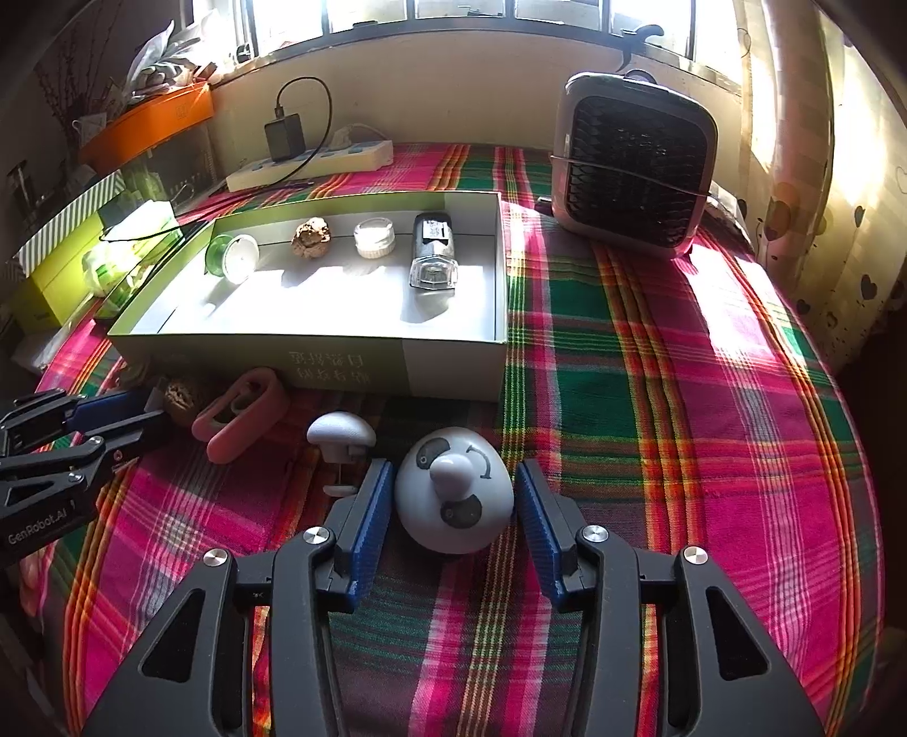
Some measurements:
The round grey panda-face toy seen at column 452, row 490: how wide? roughly 0.038 m
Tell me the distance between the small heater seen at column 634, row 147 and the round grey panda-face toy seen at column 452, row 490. roughly 0.228 m
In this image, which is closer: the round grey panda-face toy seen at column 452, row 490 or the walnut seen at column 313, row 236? the round grey panda-face toy
